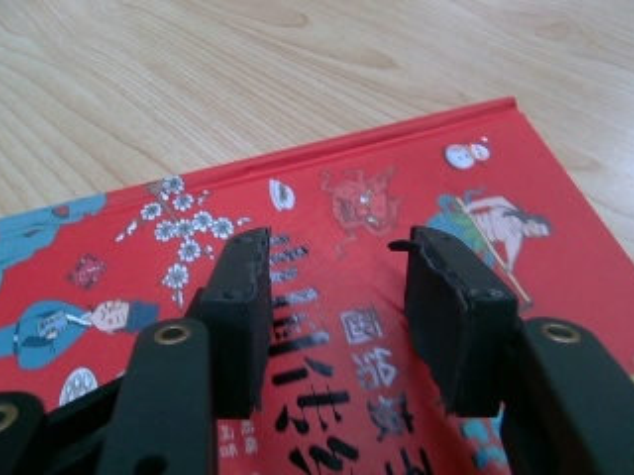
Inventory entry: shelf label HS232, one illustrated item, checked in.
How far from the camera would you say pixel (189, 36) is? Give it in centimeters. Answer in a sentence. Answer: I'd say 19.8 cm.
Work out how far the red book @ (302, 327) is from the camera's viewpoint. Give it in centimeters. Answer in a sentence. Answer: It's about 11.0 cm away.
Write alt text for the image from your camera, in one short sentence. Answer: Black gripper fingers over an illustrated red cover on a pale wooden surface.
At what distance from the camera does pixel (353, 309) appear? Give it in centimeters. Tell me briefly. Answer: Roughly 11.2 cm from the viewpoint.
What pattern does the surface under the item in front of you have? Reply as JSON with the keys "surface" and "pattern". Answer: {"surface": "light tabletop or floor", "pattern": "wood grain"}
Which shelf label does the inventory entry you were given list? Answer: Shelf label HS232
Estimate the true distance between the red book @ (302, 327) and pixel (353, 309). Give it in centimeters. Tell me briefly. Answer: Just about 1.4 cm.
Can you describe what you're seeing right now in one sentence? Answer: A red, book-like item decorated with illustrated figures, flowers and East Asian characters lies on a light wood-grain surface, with my two black gripper fingers in front of it.
